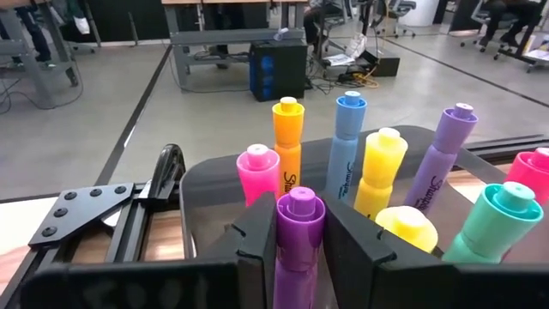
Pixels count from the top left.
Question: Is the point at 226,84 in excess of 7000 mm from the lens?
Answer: nope

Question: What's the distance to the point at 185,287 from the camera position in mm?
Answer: 36

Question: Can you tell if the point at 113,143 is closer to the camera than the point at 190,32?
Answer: yep

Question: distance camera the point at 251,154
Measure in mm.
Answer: 118

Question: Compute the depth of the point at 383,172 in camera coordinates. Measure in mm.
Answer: 133

